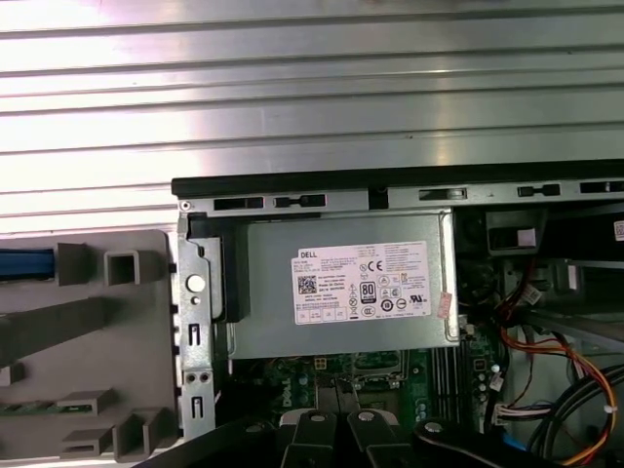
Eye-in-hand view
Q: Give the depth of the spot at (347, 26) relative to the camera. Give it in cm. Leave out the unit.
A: 38.1
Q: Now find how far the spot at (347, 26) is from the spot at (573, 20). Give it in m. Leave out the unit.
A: 0.229
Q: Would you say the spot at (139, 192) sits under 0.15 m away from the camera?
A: No.
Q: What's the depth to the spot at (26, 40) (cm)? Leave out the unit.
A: 37.7
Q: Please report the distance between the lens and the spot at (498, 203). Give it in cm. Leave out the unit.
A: 21.1
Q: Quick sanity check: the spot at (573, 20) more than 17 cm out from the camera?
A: Yes.
